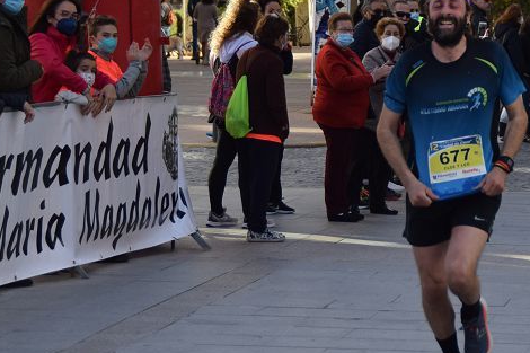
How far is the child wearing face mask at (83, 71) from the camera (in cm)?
1046.9
